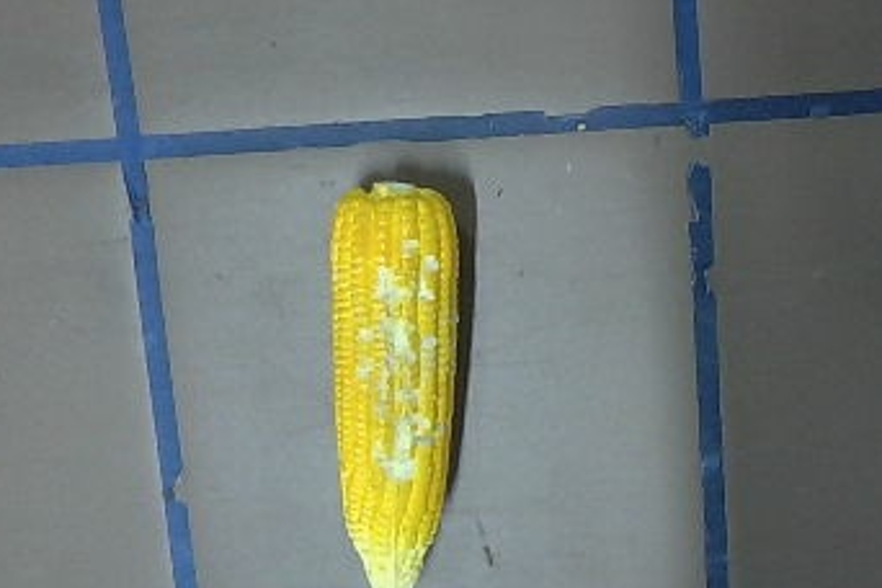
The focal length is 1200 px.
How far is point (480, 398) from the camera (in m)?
0.526
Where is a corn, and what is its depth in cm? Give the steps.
Pixel: (398, 375)
Endpoints: (333, 395), (455, 395)
Span in the image = 455 − 333 = 122 px
Physical span ≈ 4.9 cm
Distance = focal length × physical span ÷ span in the image = 1200 × 4.9 ÷ 122 = 48.2 cm
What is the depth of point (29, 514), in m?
0.537
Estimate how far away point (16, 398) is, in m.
0.527
